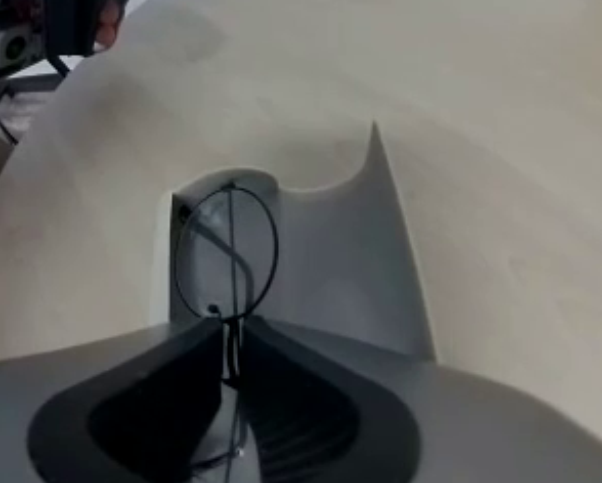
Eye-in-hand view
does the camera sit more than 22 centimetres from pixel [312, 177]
no

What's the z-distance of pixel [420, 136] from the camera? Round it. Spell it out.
fifteen centimetres

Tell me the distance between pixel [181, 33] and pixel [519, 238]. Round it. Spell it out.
twenty-six centimetres

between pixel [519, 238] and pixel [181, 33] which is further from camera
pixel [181, 33]

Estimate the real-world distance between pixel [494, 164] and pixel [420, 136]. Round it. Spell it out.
four centimetres

